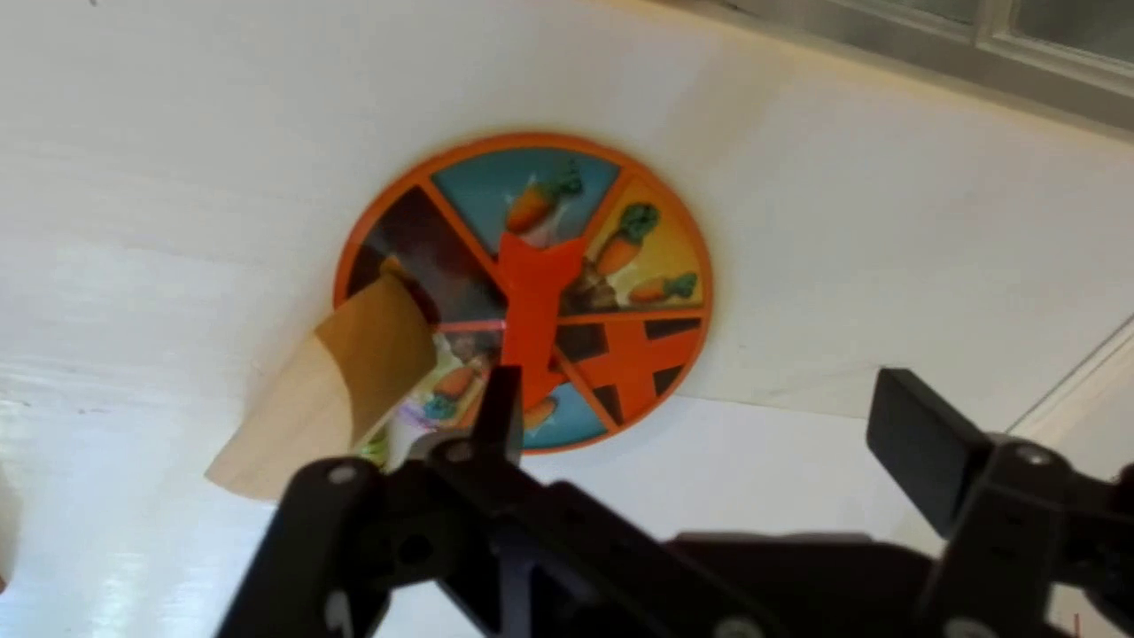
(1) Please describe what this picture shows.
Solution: The picture shows a round, orange-rimmed object divided into sections with carrot pictures, lying on a white surface with a tan, tapered object overlapping its edge and black gripper parts in the foreground.
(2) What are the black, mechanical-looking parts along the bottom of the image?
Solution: They are parts of a gripper.
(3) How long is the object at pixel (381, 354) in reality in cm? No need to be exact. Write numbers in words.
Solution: Six centimetres.
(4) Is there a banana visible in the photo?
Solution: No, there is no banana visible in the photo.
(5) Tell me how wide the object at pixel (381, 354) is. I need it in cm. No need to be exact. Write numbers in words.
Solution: Three centimetres.
